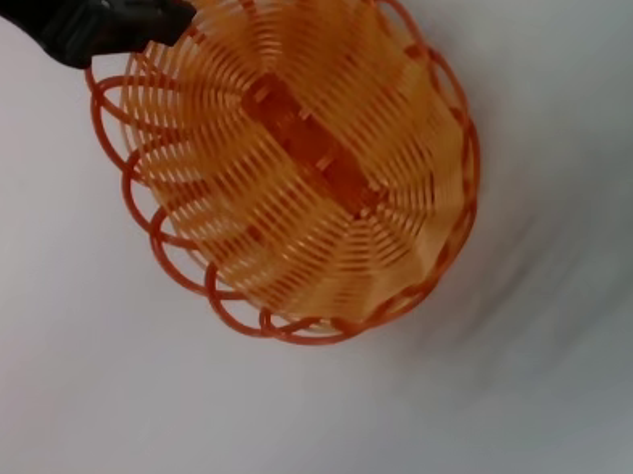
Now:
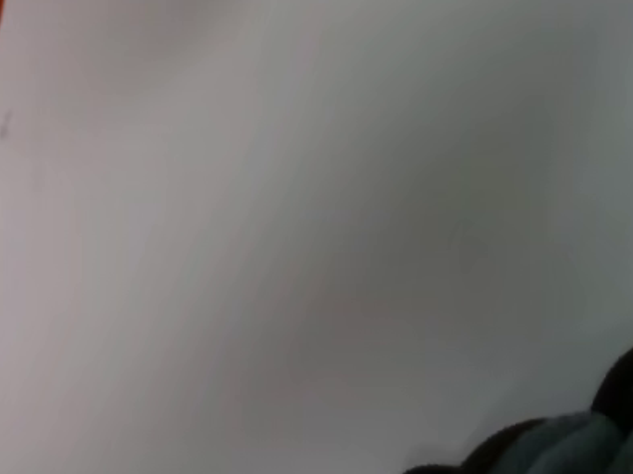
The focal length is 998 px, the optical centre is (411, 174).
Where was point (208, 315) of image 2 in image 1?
[489, 386]
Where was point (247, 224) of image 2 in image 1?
[512, 314]
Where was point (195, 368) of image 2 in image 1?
[483, 427]
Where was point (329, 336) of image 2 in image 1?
[585, 398]
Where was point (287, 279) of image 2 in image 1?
[547, 356]
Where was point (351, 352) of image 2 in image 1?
[604, 410]
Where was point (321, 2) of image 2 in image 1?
[554, 136]
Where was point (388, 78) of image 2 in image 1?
[613, 192]
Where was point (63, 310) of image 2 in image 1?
[381, 386]
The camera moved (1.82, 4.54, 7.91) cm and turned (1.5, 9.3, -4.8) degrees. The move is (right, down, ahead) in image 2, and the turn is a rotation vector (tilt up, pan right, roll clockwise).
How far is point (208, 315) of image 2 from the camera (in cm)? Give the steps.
Same point in image 1: (489, 386)
Lens distortion: small
Without the rotation = (489, 386) rotated by (-1.5, -9.3, 4.8) degrees = (308, 413)
Parallax in x = 308 − 208 = 100 px
Pixels from centre = 308 − 411 = -103 px
Depth = (focal length × move right − pixels from centre × move ahead) / parallax = (998 × 1.82 − (-103) × 7.91) / 100 = (1816.36 − (-814.73)) / 100 = 2631.09 / 100 = 26.3 cm
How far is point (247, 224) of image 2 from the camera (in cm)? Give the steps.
Same point in image 1: (512, 314)
Lens distortion: small
Without the rotation = (512, 314) rotated by (-1.5, -9.3, 4.8) degrees = (337, 342)
Parallax in y = 342 − 224 = 118 px
Pixels from centre = 342 − 174 = 168 px
Depth = (focal length × move down − pixels from centre × move ahead) / parallax = (998 × 4.54 − 168 × 7.91) / 118 = (4530.92 − 1328.88) / 118 = 3202.04 / 118 = 27.1 cm
